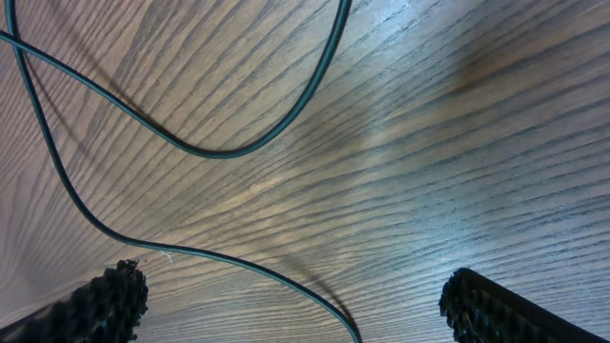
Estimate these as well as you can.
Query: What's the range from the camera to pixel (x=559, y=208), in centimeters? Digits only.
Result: 13.6
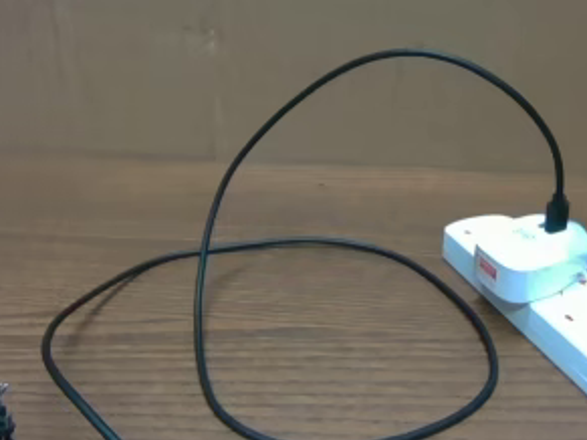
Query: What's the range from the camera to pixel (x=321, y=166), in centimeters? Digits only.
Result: 62.4
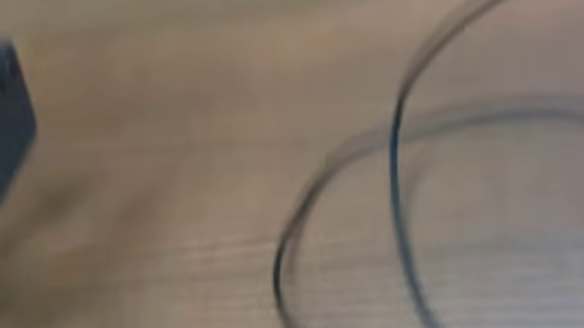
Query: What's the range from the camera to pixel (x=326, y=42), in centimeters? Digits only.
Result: 61.4
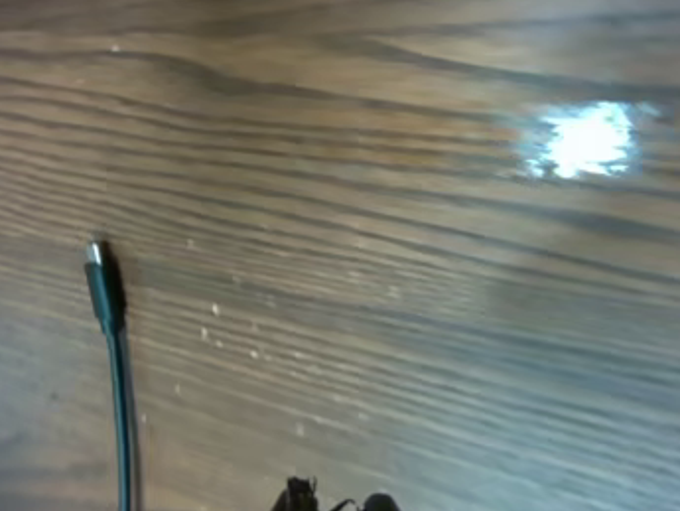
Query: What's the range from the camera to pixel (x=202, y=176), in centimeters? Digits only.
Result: 20.2
